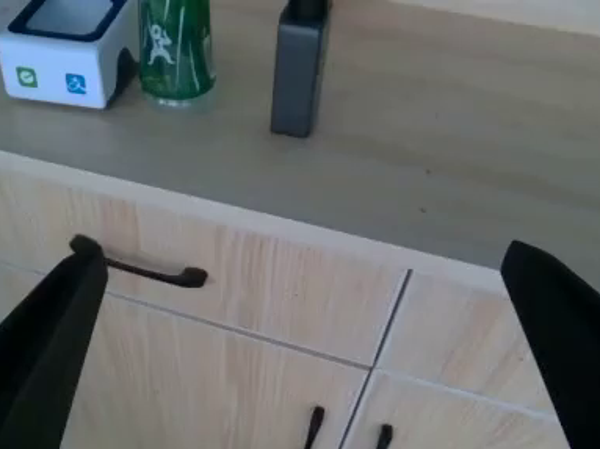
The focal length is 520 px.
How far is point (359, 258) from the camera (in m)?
0.368
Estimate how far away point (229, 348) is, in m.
0.501
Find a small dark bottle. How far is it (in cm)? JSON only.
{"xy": [301, 39], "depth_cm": 37.7}
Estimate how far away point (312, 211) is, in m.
0.392
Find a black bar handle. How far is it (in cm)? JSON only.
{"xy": [386, 437], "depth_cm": 55.0}
